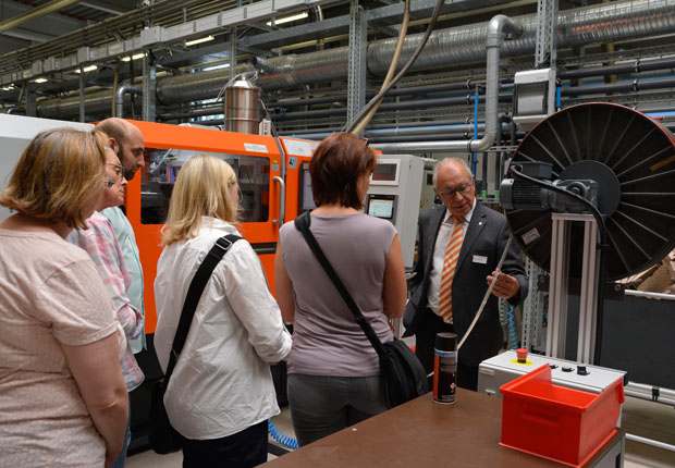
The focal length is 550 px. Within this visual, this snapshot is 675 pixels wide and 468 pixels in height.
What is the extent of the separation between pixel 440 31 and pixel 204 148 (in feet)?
7.98

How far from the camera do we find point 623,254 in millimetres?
1481

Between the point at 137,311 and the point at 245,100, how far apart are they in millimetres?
2351

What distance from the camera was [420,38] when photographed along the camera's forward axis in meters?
4.54

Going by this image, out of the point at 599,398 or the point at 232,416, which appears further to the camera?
the point at 232,416

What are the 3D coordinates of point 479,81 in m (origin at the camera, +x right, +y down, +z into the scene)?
(1.18, -1.27, 4.57)

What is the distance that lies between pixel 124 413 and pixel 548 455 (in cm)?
91

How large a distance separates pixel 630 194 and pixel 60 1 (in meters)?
6.84

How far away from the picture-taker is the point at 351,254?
153cm

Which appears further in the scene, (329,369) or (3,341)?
(329,369)

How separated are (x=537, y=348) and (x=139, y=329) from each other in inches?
122

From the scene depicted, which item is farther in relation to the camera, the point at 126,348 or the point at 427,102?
the point at 427,102

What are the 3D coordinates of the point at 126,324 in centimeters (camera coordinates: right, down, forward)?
(-63, 27, 165)

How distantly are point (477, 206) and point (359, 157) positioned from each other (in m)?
0.92

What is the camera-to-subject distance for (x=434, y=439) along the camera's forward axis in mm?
1215

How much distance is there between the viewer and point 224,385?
5.15 feet

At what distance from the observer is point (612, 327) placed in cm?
353

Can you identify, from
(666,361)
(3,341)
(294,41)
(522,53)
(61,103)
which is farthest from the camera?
(61,103)

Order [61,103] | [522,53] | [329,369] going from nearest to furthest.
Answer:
[329,369], [522,53], [61,103]

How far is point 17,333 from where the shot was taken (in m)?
1.04

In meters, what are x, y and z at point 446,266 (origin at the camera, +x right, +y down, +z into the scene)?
(0.46, 0.13, 2.29)

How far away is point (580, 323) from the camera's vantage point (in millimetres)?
1502

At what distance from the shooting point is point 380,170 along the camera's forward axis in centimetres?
390
